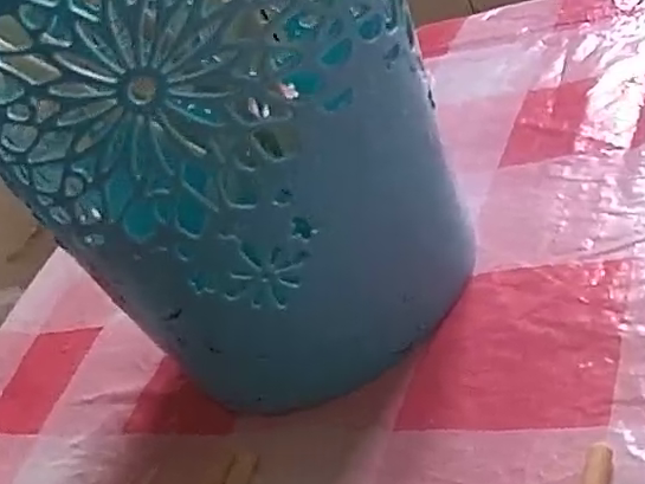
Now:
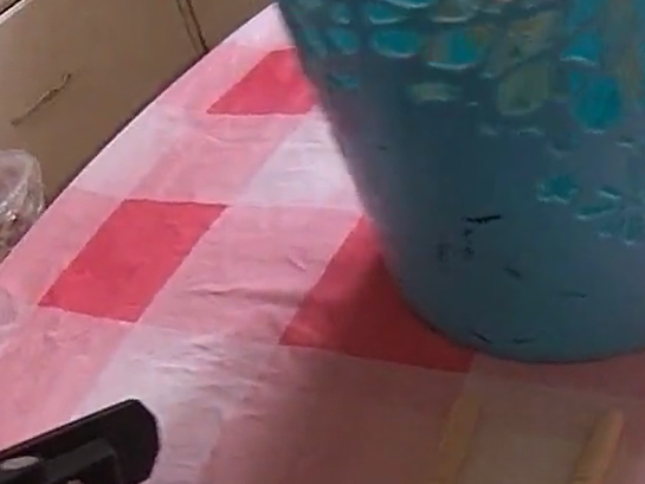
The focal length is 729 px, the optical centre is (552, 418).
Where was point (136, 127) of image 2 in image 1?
[48, 269]
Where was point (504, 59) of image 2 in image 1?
[115, 207]
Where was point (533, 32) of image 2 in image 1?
[119, 184]
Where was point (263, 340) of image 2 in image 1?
[112, 432]
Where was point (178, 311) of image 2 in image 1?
[65, 420]
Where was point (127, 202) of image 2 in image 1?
[39, 336]
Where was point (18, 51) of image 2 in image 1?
[0, 193]
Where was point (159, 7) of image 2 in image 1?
hidden
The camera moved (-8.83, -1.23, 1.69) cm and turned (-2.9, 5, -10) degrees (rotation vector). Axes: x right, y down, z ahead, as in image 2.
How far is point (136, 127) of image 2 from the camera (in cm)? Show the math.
Same point in image 1: (48, 269)
Lens distortion: too large to triangulate
Depth by eye: about 26.2 cm
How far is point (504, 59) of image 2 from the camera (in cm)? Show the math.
Same point in image 1: (115, 207)
Lens distortion: too large to triangulate
Depth by eye: about 10.5 cm
